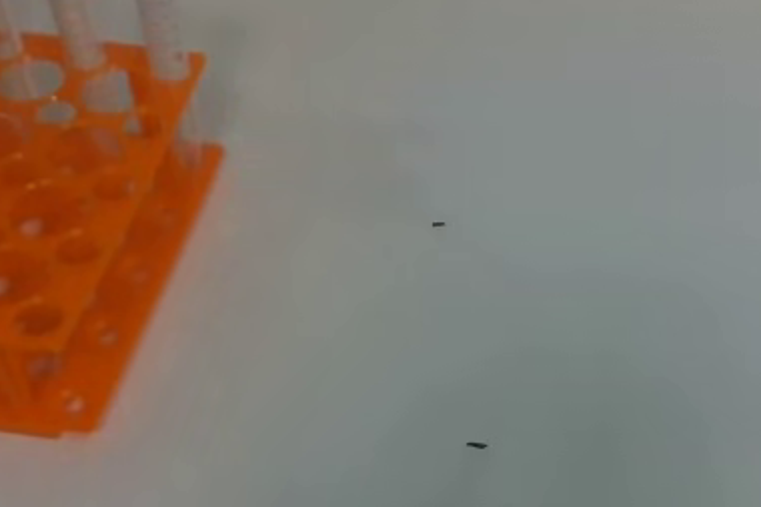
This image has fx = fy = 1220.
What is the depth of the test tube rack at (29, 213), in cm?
48.9
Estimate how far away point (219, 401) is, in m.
0.476
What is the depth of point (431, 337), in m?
0.500
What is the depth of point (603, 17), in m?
0.646
